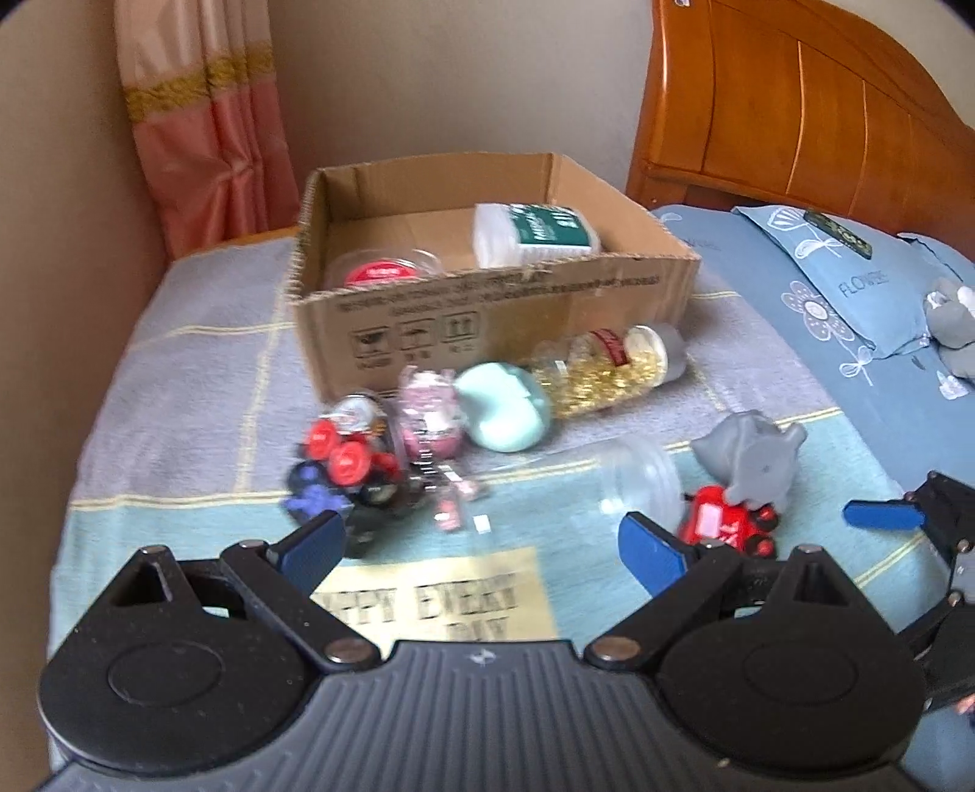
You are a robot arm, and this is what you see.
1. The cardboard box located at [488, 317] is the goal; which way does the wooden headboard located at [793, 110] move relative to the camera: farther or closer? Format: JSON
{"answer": "closer"}
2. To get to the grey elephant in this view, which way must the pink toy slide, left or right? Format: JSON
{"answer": "right"}
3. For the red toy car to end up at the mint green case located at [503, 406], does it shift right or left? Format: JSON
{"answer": "left"}
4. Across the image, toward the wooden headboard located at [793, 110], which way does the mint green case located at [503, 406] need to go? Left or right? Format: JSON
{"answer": "right"}
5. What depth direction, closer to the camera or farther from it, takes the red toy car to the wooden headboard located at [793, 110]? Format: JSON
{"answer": "farther"}
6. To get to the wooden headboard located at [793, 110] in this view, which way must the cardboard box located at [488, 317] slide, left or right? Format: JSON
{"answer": "right"}
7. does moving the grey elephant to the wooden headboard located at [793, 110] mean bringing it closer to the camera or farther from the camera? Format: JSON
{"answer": "farther"}
